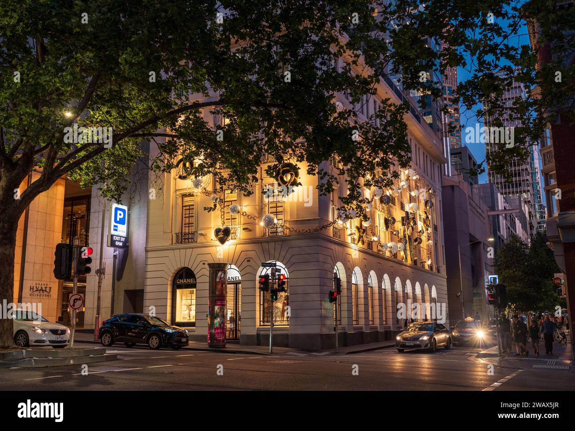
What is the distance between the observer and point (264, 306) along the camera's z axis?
30.4m

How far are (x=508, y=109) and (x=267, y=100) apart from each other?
9097 millimetres

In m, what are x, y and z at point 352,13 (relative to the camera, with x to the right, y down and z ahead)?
(1.82, -5.64, 14.81)

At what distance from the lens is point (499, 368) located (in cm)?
1808

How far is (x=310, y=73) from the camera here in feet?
52.7

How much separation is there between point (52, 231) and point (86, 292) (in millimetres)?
5287

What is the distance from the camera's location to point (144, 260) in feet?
113

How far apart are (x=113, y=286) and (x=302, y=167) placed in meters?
15.2

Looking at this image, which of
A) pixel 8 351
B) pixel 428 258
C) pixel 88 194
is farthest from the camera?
pixel 428 258

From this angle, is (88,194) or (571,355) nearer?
(571,355)

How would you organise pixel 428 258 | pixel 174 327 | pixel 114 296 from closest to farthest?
pixel 174 327, pixel 114 296, pixel 428 258

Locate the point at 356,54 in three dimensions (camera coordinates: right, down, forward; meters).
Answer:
(1.97, -4.62, 15.29)

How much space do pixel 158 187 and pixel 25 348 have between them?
712 inches

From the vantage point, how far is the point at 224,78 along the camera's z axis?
1652cm

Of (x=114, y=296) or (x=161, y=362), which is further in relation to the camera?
(x=114, y=296)

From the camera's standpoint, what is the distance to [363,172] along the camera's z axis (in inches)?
683

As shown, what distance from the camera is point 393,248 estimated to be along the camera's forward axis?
39989mm

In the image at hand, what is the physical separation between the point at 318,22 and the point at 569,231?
14.8 meters

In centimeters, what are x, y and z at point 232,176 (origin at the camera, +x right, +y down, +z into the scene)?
(-209, -148, 2000)

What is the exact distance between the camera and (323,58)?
17.1m

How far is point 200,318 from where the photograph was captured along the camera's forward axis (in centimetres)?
3135

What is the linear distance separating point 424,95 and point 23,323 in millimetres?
16813

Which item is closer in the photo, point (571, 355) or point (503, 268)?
point (571, 355)
